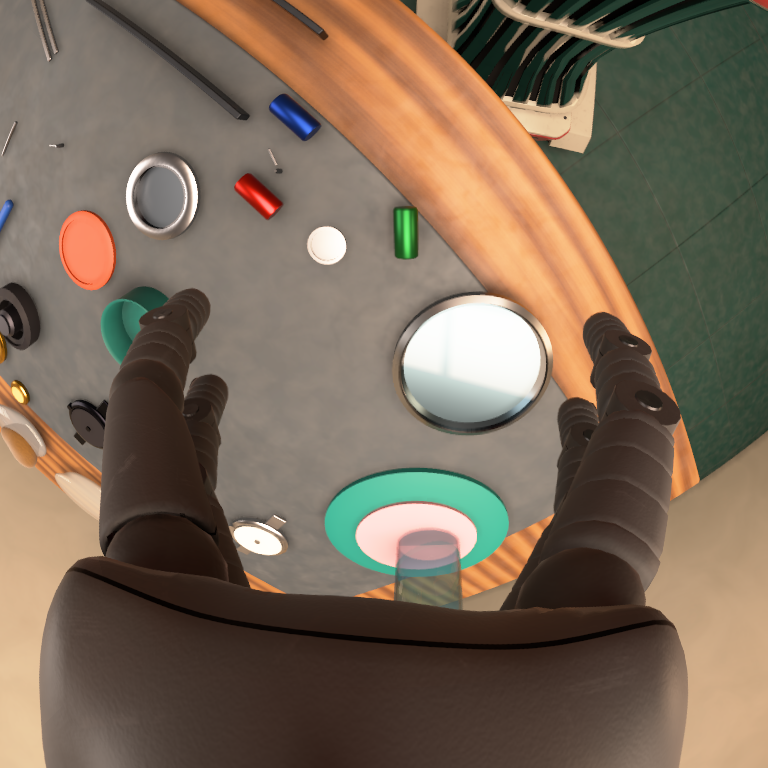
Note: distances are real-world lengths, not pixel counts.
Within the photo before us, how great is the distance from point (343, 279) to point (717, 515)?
221.8cm

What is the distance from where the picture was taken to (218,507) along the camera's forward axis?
0.318 feet

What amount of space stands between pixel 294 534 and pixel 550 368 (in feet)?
1.869

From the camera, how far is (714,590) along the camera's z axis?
3.910 ft

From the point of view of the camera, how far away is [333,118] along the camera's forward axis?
342 millimetres

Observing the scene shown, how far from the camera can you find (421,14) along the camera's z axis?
0.644m

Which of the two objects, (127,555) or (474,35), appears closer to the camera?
(127,555)

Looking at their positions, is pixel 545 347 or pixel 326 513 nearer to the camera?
pixel 545 347

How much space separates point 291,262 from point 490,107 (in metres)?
0.283

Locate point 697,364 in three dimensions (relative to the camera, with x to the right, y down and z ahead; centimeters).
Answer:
(131.6, -8.2, 124.9)

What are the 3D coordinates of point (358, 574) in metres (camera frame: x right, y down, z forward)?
(-0.057, 0.427, 0.794)

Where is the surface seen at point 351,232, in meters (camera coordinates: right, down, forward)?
(-0.035, -0.165, 0.399)

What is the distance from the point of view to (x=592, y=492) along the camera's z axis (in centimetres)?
5.3

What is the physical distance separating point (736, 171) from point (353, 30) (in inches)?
56.60

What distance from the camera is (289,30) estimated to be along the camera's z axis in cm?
28.3

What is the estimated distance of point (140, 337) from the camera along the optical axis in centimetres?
9.1

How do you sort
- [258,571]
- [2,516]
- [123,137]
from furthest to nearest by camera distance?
[2,516]
[258,571]
[123,137]

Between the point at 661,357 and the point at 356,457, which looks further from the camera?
the point at 661,357

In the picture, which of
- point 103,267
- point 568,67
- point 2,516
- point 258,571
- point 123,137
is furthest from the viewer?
point 2,516

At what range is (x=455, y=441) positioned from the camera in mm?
553

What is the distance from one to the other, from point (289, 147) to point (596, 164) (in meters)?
1.026

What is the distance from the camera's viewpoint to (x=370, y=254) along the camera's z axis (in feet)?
1.352

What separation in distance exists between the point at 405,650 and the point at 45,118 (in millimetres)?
678
